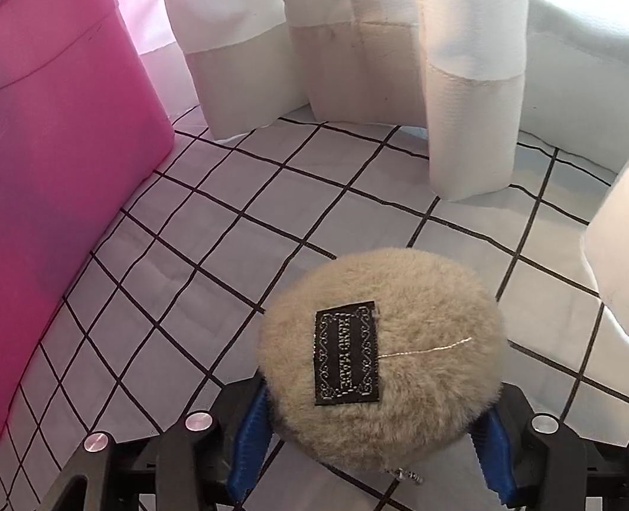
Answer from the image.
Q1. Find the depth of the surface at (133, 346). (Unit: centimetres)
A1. 16.5 centimetres

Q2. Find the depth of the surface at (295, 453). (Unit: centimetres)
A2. 11.9 centimetres

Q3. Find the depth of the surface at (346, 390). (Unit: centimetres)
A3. 8.3 centimetres

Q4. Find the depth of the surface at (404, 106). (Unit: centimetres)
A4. 19.4 centimetres

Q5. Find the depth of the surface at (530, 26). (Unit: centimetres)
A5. 13.4 centimetres

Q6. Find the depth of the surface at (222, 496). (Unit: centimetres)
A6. 6.3 centimetres

